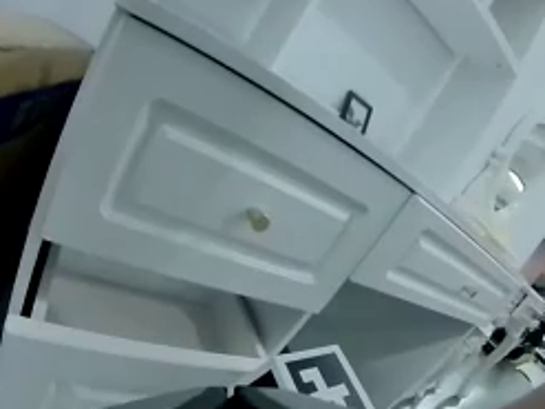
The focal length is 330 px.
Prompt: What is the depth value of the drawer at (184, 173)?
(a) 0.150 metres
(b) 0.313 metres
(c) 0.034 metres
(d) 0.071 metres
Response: b

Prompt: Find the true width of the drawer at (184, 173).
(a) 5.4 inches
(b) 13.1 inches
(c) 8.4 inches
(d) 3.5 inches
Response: c

